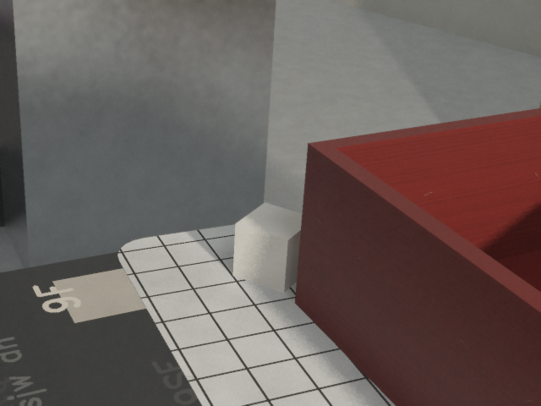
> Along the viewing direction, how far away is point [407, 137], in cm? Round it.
About 39 cm.
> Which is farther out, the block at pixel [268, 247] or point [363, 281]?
The block at pixel [268, 247] is the farther one.
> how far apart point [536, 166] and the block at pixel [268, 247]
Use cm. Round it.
It comes to 13 cm.
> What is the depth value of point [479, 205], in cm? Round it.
Somewhere near 42 cm.
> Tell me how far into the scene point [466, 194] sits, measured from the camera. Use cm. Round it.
42 cm.
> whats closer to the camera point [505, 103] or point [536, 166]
Should be point [536, 166].
